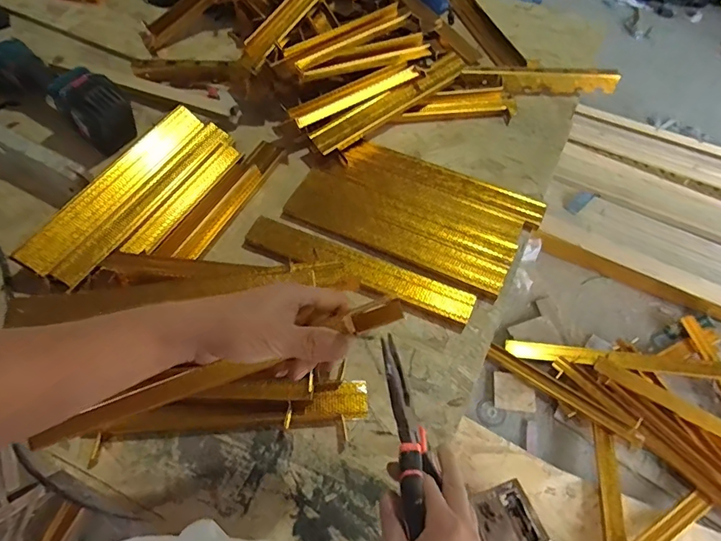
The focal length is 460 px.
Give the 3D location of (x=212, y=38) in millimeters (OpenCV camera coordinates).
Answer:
(-315, -495, 985)

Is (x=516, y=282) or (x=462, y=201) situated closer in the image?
(x=462, y=201)

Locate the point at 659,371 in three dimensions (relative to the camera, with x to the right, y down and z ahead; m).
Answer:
(0.923, 0.312, 1.425)

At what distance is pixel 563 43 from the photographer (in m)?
0.99

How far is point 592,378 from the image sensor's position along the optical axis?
1.40m

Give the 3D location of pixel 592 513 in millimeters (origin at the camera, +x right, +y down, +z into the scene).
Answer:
(613, 641, 1219)

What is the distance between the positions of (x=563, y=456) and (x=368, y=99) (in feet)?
3.73

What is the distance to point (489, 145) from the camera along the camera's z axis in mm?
818

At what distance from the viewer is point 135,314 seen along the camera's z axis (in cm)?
33.5

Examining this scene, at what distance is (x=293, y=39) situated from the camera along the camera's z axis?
0.86m

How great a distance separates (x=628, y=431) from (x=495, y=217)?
0.98m

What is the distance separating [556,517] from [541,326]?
56.0 cm

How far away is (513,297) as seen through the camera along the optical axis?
1.57 meters

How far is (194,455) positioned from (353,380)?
0.699 feet

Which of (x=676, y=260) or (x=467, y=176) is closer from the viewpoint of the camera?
(x=467, y=176)

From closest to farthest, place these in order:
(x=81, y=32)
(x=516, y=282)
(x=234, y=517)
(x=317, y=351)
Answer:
(x=317, y=351) → (x=234, y=517) → (x=81, y=32) → (x=516, y=282)

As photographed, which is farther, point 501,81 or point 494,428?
point 494,428

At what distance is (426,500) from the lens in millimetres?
343

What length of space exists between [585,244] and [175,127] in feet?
4.29

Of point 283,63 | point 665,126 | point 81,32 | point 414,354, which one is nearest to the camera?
point 414,354

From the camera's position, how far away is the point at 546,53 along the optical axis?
950 millimetres

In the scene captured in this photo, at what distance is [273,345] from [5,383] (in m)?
0.17

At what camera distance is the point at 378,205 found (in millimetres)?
744
